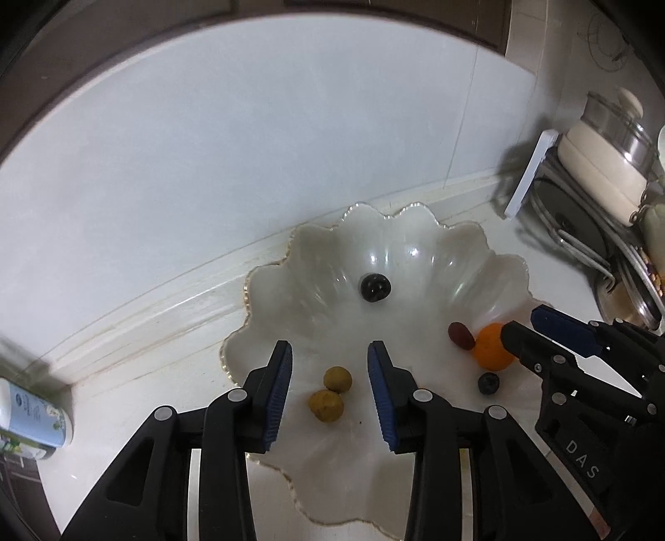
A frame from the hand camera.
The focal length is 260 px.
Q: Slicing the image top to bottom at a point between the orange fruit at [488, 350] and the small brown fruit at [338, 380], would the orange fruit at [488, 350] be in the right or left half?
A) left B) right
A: B)
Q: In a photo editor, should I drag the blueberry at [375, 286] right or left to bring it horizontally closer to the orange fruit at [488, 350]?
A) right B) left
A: A)
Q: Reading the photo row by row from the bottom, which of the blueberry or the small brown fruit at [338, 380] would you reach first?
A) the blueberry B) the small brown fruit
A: B)
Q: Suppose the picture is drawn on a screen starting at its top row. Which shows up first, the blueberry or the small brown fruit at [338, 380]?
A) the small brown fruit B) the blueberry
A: B)
